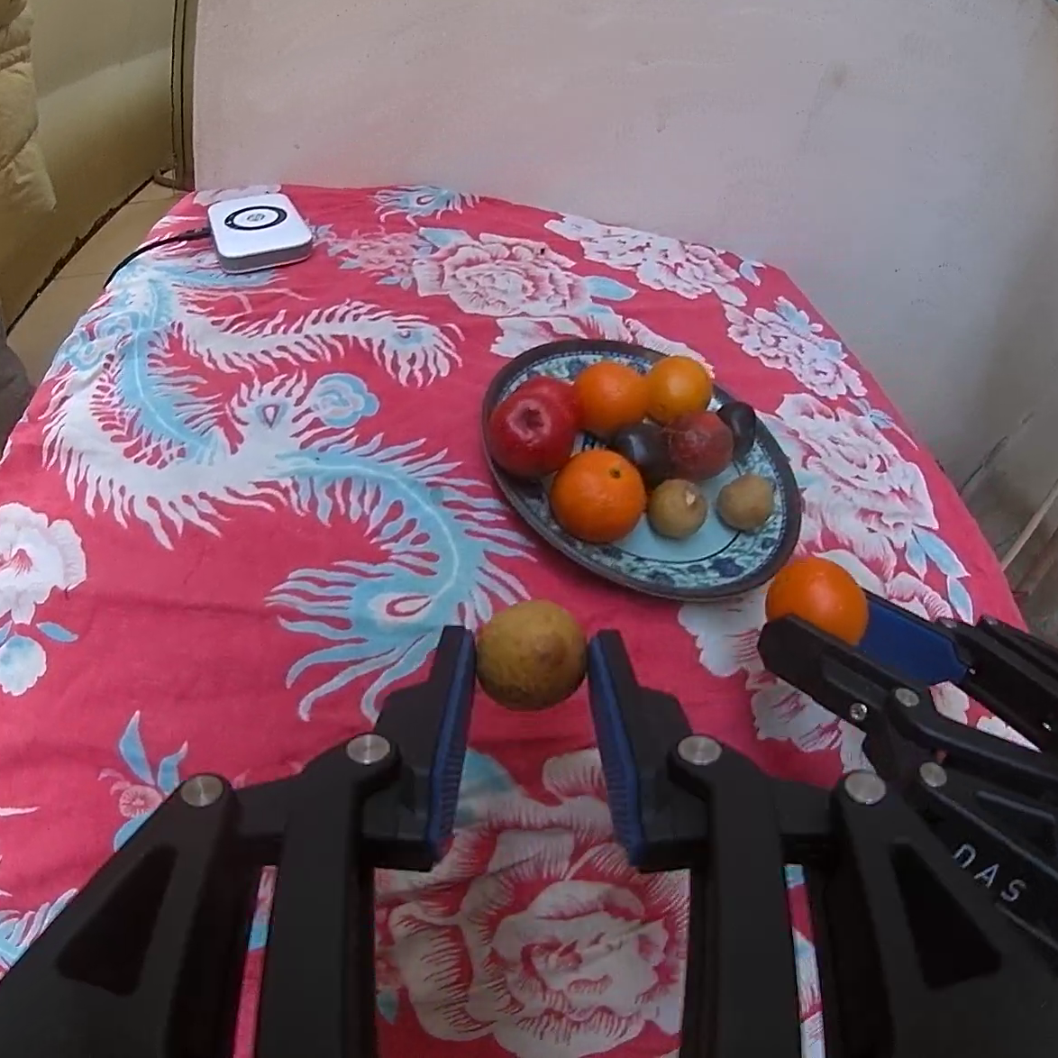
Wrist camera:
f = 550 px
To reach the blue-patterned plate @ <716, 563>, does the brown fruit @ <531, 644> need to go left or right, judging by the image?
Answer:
right
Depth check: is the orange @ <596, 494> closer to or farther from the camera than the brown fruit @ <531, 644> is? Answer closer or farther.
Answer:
farther
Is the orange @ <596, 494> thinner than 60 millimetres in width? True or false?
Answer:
true
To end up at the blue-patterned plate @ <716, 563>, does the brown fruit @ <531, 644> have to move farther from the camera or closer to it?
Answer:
farther
